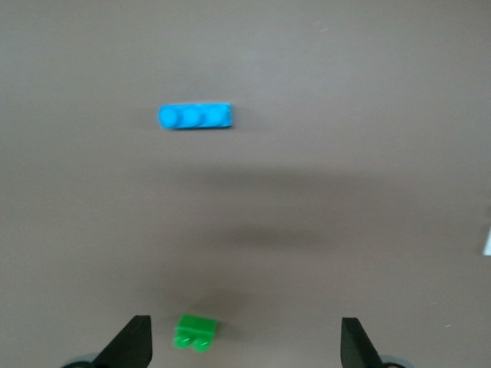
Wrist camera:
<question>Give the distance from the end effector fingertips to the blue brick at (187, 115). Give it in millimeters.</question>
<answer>338 millimeters.</answer>
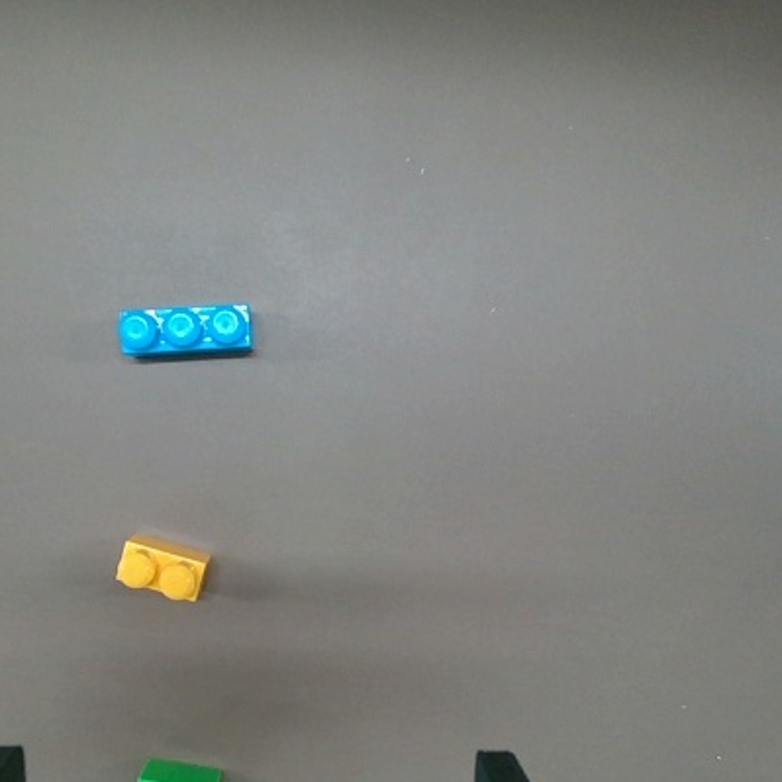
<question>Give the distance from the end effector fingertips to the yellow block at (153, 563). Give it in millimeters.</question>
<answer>410 millimeters.</answer>
